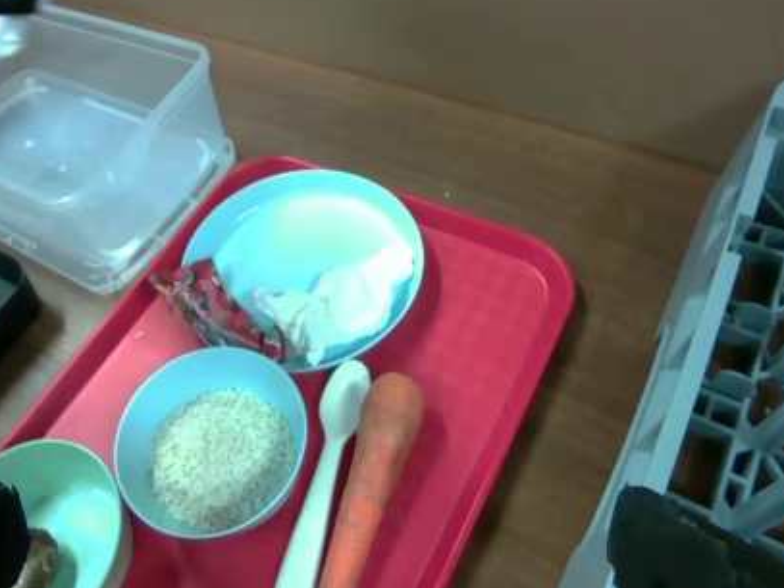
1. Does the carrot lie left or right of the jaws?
Right
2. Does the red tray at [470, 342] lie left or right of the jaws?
Right
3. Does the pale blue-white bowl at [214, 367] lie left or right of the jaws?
Left
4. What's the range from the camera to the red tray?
43.1 centimetres
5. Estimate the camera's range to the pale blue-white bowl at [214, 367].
40.9 centimetres
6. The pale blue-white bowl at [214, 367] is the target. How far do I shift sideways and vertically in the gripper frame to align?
Left by 6.6 centimetres, down by 14.7 centimetres
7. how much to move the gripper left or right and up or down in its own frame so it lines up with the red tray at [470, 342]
Right by 10.6 centimetres, down by 14.3 centimetres
